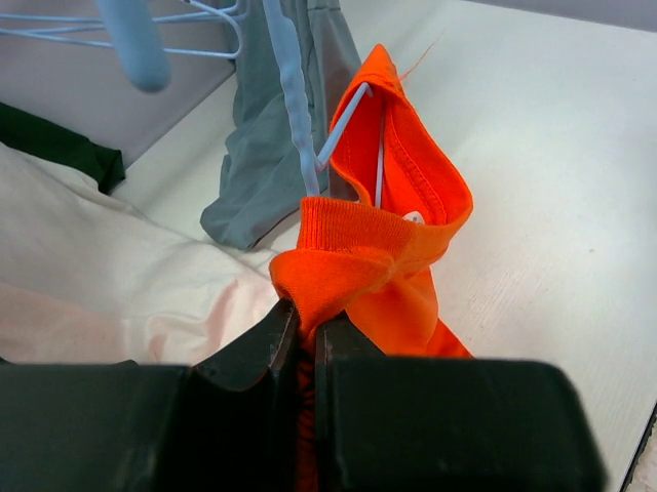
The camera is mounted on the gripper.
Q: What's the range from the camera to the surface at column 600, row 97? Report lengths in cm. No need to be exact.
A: 51
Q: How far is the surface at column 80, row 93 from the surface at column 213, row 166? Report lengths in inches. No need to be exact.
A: 8
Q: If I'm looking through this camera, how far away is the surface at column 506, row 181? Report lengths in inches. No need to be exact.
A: 18
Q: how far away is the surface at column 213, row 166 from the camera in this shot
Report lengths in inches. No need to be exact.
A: 23
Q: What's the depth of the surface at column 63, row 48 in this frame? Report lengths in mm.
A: 520
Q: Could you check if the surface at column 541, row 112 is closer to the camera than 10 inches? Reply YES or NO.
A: NO.
